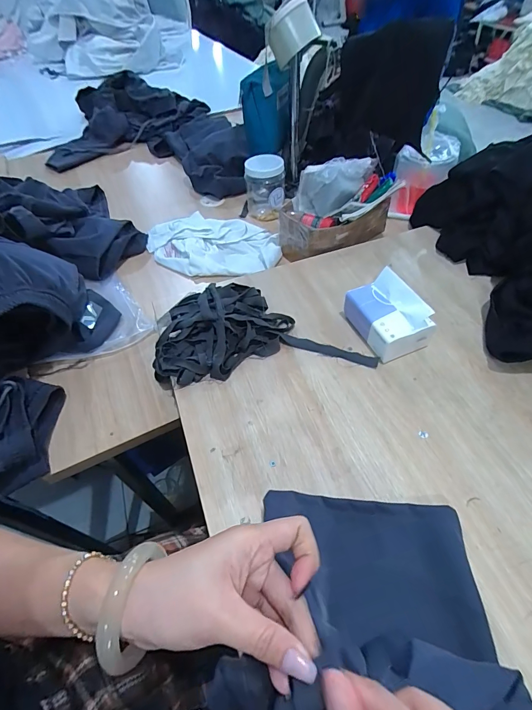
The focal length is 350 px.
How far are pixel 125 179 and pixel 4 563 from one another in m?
1.04

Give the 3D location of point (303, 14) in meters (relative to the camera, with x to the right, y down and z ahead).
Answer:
(0.076, -0.686, 0.707)

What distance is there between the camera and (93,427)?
545mm

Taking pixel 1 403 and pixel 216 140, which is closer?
pixel 1 403

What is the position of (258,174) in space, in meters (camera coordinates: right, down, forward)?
(-0.019, -0.427, 0.830)

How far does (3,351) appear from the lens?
53.3 centimetres

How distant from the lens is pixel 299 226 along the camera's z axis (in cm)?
70.0

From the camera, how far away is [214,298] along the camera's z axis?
1.816ft

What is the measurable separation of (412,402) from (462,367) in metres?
0.11

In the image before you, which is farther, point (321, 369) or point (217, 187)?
point (217, 187)

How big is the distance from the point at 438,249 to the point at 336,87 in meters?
0.44

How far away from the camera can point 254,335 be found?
1.827ft

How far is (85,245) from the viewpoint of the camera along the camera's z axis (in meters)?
0.74

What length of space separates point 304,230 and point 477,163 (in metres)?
0.36

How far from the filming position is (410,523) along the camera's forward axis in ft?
1.28

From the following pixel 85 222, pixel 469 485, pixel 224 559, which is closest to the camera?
pixel 224 559

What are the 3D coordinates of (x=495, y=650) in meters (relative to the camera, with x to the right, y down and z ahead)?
(0.214, 0.275, 0.327)

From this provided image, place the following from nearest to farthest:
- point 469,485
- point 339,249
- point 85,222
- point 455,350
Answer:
point 469,485 < point 455,350 < point 339,249 < point 85,222

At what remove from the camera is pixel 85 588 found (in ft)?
0.71

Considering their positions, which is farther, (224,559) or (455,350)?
(455,350)

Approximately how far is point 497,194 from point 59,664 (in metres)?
0.89

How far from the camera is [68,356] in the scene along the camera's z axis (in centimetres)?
62.1

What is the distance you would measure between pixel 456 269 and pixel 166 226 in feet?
2.09
